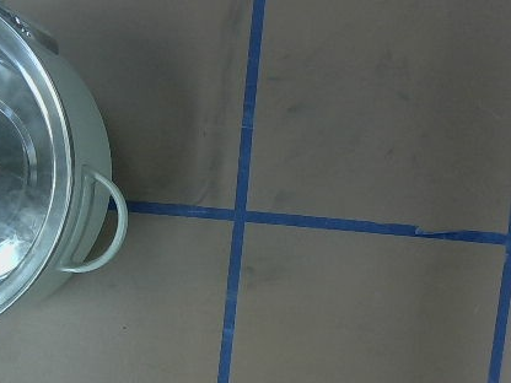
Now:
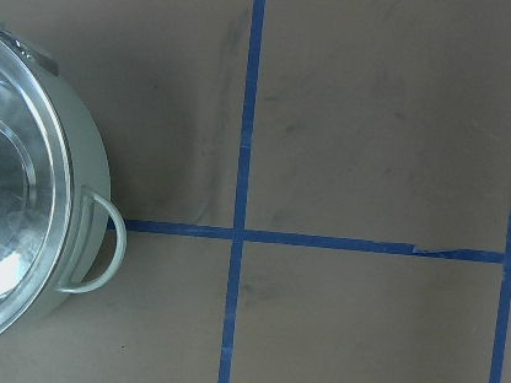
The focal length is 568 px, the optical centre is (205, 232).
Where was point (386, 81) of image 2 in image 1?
[389, 61]
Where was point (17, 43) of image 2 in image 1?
[17, 20]
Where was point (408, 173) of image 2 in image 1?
[411, 154]
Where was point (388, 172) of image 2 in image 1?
[391, 153]
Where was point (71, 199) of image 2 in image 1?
[72, 178]
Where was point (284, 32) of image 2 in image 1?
[286, 11]
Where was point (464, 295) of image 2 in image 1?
[467, 276]
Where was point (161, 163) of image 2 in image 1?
[162, 144]
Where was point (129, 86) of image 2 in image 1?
[130, 66]
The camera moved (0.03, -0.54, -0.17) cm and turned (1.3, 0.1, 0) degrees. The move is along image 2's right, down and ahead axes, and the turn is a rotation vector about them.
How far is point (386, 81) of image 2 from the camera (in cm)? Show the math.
In image 1: (389, 61)
Lens distortion: small
Corrected for the turn = (389, 61) rotated by (-1.3, -0.1, 0) degrees = (387, 75)
Parallax in y = 75 − 81 = -6 px, too small to triangulate
Depth ≈ 48.4 cm
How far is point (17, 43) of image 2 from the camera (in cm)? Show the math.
In image 1: (17, 20)
Lens distortion: small
Corrected for the turn = (17, 20) rotated by (-1.3, -0.1, 0) degrees = (17, 34)
Parallax in y = 34 − 43 = -9 px, too small to triangulate
Depth ≈ 37.7 cm
